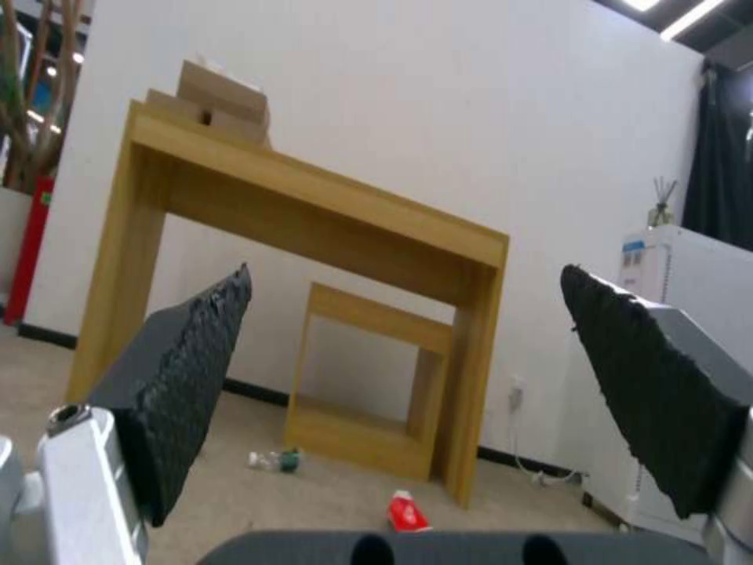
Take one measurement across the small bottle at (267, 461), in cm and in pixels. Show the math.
Actual size: about 15.5 cm
Edge pixels: (248, 461), (300, 461)
Size in the image = 300 - 248 = 52 px
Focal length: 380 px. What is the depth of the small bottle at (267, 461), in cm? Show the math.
Depth = focal length * actual size / size in the image = 380 * 15.5 / 52 = 113.3 cm
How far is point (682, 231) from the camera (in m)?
1.54
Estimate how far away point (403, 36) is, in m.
1.94
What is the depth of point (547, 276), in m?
2.06
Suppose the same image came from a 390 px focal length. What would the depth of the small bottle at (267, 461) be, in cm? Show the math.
Depth = focal length * actual size / size in the image = 390 * 15.5 / 52 = 116.2 cm
